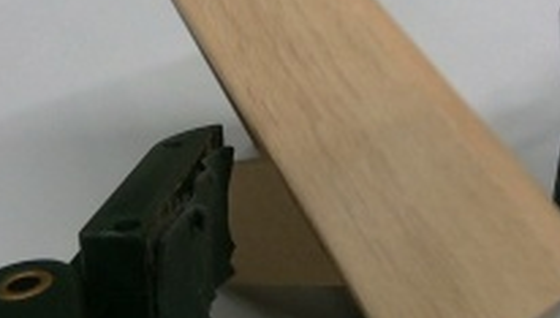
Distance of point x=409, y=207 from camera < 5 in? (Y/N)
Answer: Y.
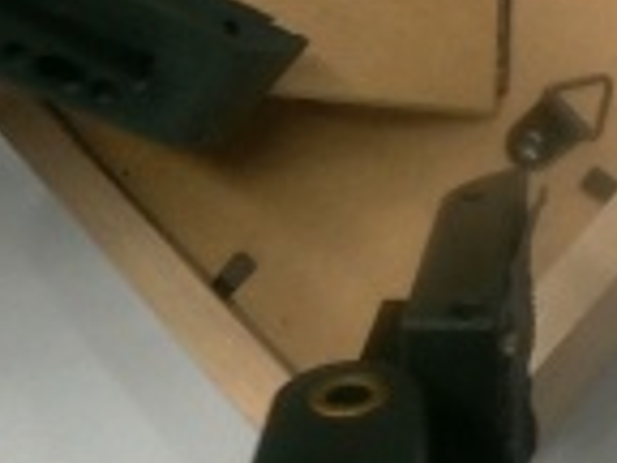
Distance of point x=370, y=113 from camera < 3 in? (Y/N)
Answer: N.
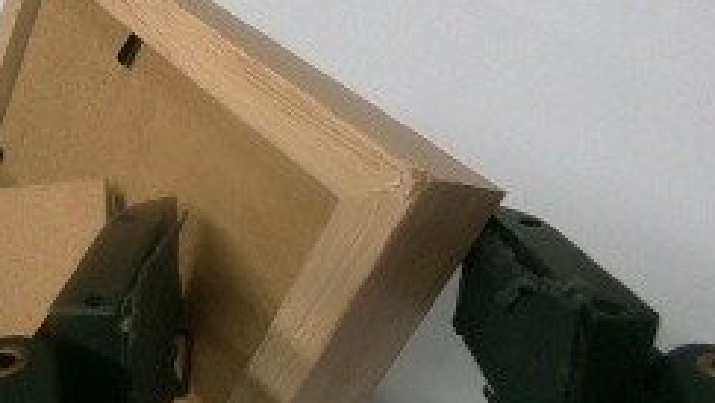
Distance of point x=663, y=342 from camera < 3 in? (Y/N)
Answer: N.
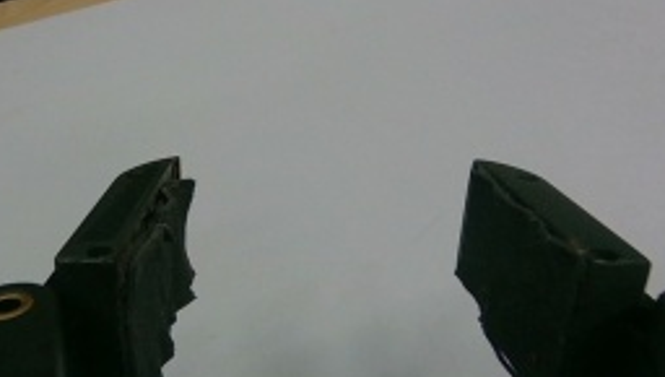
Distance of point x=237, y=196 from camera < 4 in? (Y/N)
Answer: N.
